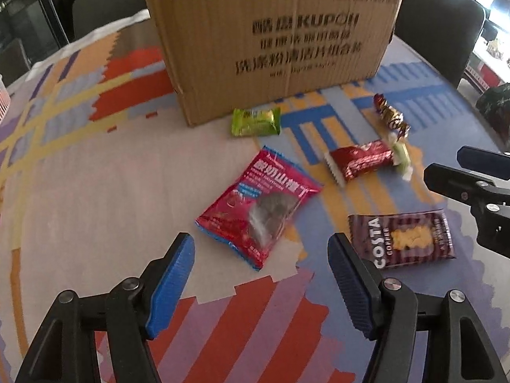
**Question:** If the photo is rotated 90 degrees clockwise, which ends up farther left: the brown Costa packet @ <413, 238> or the small green packet @ <249, 122>?
(A) the brown Costa packet
(B) the small green packet
**Answer:** A

**Question:** Suppose the robot spins its wrist half a turn around the camera's viewing axis. Would the pink-red packet @ <249, 216> then appear right or left of the brown Costa packet @ <413, 238>?
(A) left
(B) right
**Answer:** B

**Question:** From the camera's view, which side of the pink-red packet @ <249, 216> should you push, right or left, to slide it toward the brown Costa packet @ <413, 238>?
(A) right
(B) left
**Answer:** B

**Question:** If y coordinates were measured upward from the bottom edge of the photo, which of the small green packet @ <249, 122> or the brown Costa packet @ <413, 238> would have the smaller y?
(A) the brown Costa packet
(B) the small green packet
**Answer:** A

